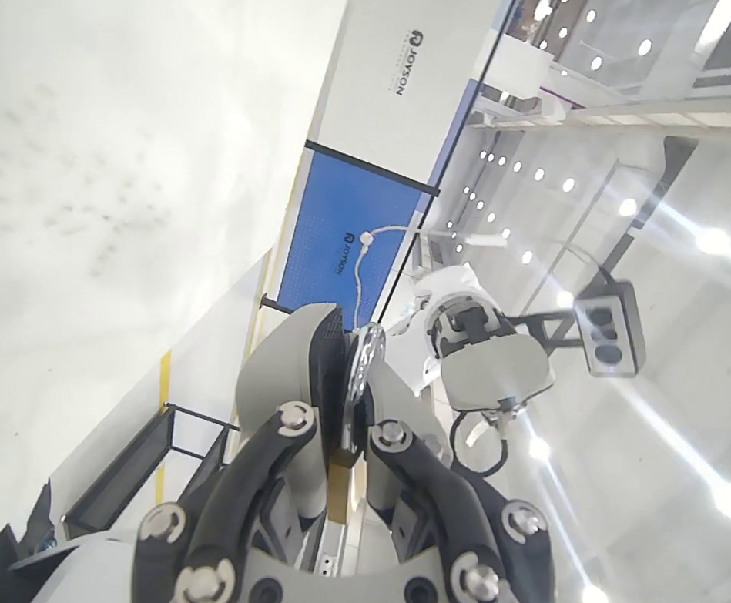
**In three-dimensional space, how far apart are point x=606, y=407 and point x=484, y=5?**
~781.3 cm

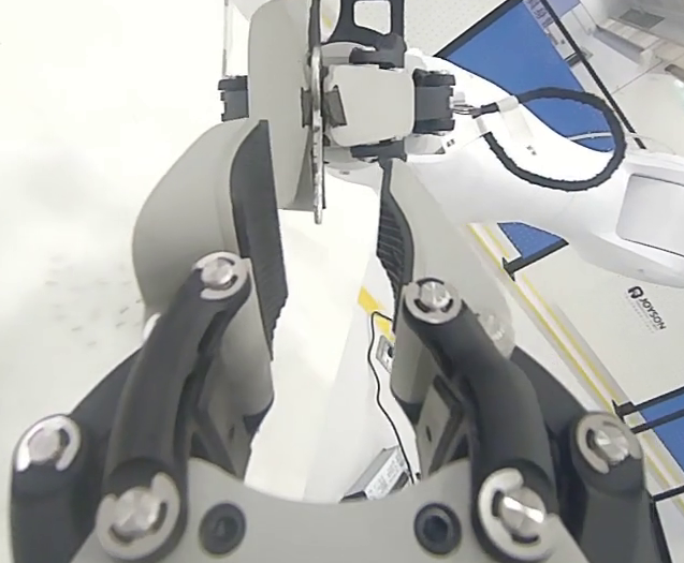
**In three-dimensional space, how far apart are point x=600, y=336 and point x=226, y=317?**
~449.9 cm

